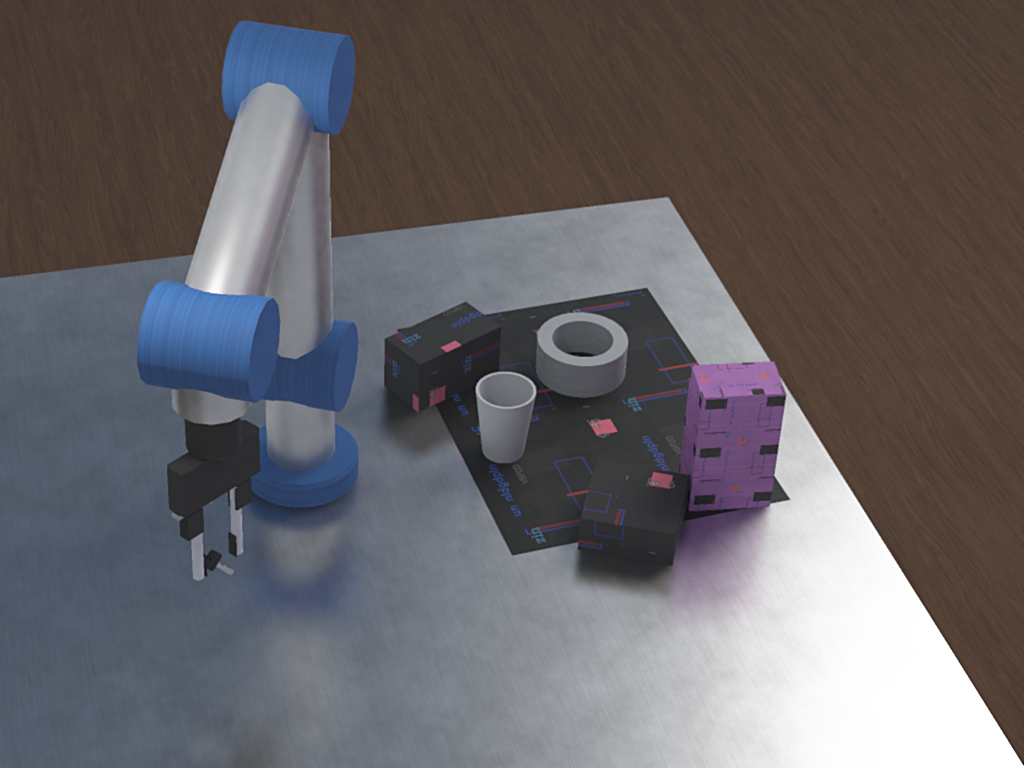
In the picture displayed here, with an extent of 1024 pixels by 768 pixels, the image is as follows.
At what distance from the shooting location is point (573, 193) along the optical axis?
4379 millimetres

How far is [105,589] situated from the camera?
7.804ft

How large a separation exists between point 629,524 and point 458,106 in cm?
234.0

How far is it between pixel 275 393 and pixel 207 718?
0.385 m

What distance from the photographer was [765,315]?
160.24 inches

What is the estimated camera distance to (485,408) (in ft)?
8.295

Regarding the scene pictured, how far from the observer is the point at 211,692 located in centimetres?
226.2

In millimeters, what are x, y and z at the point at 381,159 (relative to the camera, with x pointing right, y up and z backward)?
(-265, 456, -4451)

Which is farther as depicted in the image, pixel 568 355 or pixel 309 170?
pixel 568 355

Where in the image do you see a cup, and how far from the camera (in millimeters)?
(504, 414), 2522 millimeters

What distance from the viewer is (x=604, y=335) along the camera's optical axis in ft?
8.951

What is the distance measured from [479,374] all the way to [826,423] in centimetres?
127.4

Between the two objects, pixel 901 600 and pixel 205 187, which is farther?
pixel 205 187

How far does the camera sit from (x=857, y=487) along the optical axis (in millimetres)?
3682

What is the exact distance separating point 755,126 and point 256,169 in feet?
8.604

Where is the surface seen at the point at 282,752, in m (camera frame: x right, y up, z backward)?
(-0.231, -0.370, -2.200)

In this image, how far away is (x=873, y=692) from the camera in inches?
90.64

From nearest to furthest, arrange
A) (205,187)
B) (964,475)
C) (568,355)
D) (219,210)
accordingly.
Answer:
1. (219,210)
2. (568,355)
3. (964,475)
4. (205,187)
